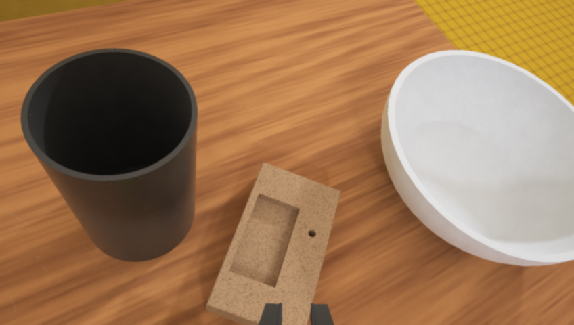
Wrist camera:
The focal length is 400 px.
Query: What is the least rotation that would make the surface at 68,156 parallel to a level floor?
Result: 90 degrees.
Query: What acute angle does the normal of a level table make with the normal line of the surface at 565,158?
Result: 64 degrees.
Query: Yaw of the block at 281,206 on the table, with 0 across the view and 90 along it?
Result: 73 degrees.
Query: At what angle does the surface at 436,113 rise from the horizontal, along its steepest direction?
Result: 43 degrees.
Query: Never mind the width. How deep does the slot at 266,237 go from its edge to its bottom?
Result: 0.7 cm.
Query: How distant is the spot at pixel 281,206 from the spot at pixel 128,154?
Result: 10.7 cm.
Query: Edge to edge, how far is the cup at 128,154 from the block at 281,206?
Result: 2.9 cm.
